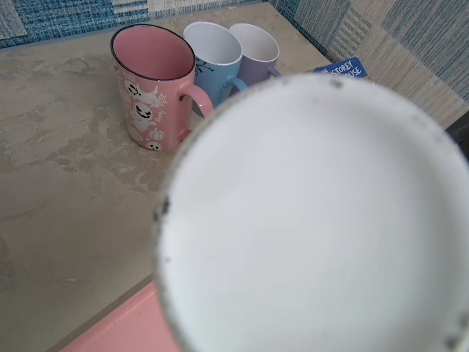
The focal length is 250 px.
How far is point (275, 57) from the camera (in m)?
0.396
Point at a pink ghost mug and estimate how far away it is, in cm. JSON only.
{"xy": [154, 57], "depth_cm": 31.2}
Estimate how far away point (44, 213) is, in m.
0.279
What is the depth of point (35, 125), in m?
0.319
